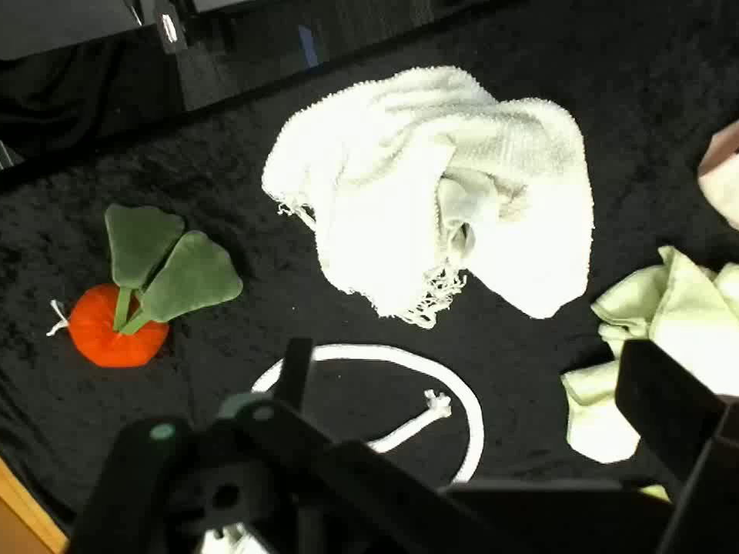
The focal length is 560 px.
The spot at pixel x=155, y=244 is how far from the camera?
About 474 millimetres.
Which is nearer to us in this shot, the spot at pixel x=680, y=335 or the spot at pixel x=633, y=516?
The spot at pixel x=633, y=516.
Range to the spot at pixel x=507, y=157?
About 385 millimetres.
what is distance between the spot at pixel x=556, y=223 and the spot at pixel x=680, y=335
About 131 millimetres.
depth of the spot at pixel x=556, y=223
About 421 millimetres.
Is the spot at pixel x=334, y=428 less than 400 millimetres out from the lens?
No.
